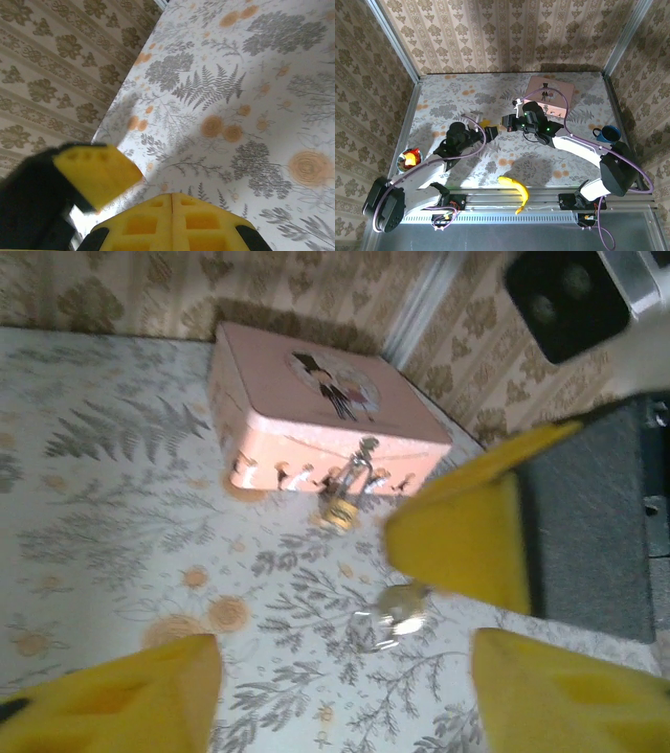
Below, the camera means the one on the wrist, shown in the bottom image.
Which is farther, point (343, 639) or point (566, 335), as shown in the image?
point (343, 639)

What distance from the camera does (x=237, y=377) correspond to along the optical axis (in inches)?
14.82

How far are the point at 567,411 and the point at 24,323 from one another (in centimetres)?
75.4

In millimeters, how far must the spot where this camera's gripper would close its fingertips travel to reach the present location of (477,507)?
46

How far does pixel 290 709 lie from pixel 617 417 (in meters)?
0.253

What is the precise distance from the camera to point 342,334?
2.464ft

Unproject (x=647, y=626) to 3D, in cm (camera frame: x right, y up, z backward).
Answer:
(7.5, -3.0, -9.8)

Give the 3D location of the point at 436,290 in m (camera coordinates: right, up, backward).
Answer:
(0.186, 0.406, -0.772)

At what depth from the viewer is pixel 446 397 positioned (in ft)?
2.684

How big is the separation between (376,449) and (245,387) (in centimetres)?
14.3

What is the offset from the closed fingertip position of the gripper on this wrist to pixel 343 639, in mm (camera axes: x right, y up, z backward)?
(2, -75, -230)

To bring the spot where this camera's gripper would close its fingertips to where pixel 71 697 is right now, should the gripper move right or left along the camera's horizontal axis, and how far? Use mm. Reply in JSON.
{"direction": "left", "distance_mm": 46}

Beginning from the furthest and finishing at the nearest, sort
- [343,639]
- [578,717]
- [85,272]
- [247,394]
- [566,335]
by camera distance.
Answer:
[85,272], [247,394], [343,639], [566,335], [578,717]

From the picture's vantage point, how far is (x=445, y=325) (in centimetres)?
79.0

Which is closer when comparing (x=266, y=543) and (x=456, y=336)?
(x=266, y=543)

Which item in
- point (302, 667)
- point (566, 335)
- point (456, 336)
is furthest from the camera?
point (456, 336)

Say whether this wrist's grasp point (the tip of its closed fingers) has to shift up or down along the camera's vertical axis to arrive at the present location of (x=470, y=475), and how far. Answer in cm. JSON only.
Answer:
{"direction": "up", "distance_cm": 4.2}

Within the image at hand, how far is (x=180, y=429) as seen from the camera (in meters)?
0.420

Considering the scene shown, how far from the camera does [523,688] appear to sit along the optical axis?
67 millimetres

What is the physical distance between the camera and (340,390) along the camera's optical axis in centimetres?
44.0

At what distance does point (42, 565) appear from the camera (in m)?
0.266

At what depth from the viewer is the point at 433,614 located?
38.4cm

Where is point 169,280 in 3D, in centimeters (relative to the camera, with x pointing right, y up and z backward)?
(-20.9, 27.5, -49.7)

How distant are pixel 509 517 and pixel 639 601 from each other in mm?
39

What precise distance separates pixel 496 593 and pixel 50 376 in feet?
1.506

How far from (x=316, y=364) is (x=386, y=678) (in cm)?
33.3

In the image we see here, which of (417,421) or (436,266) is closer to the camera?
(417,421)
